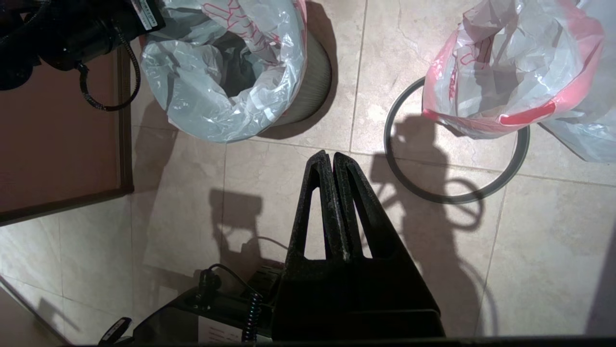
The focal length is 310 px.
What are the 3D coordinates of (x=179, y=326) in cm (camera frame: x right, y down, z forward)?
(-23.1, 27.7, 54.9)

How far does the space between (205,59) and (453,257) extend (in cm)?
59.3

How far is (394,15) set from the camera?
23.37 inches

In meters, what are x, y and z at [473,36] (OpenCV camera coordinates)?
(0.263, -0.216, 0.491)

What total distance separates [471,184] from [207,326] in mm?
546

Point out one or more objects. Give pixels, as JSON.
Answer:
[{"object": "bin", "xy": [308, 86]}]

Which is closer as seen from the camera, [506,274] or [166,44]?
[166,44]

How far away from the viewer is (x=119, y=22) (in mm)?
396

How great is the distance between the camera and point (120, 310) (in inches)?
37.97

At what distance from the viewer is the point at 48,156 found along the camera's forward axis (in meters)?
0.67

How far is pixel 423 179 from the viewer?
619 millimetres

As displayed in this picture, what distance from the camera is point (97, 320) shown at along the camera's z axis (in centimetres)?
100.6

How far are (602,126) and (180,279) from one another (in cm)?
97.2

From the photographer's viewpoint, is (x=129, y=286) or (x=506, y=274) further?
(x=129, y=286)

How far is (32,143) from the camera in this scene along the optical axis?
633mm

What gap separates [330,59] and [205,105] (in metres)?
0.30

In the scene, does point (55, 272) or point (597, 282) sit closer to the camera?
point (597, 282)

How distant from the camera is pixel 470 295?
62.0cm
